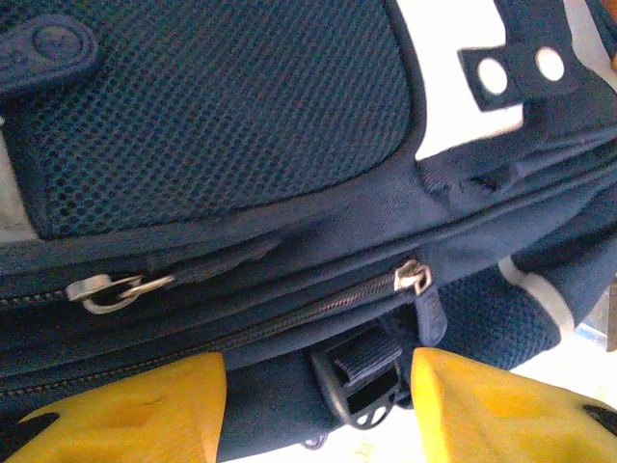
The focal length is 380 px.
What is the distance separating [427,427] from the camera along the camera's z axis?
0.269 ft

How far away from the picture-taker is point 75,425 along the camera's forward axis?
0.061m

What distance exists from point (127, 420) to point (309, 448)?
0.129 metres

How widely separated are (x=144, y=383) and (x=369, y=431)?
6.07 inches

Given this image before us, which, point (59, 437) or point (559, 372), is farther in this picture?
point (559, 372)

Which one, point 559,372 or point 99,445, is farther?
point 559,372

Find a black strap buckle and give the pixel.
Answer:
(361,381)

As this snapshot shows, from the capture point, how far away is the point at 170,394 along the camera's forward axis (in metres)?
0.071

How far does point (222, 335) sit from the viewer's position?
0.099m

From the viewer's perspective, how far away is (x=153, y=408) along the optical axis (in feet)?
0.224

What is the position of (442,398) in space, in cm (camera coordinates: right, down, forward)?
(2.5, 3.2, 7.2)

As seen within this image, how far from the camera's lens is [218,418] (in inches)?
3.45

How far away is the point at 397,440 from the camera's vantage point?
198 mm

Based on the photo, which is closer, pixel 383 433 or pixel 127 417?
pixel 127 417

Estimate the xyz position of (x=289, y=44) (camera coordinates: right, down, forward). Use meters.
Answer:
(-0.008, -0.066, 0.133)

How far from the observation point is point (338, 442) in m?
0.185

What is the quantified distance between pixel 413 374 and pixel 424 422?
0.037 ft
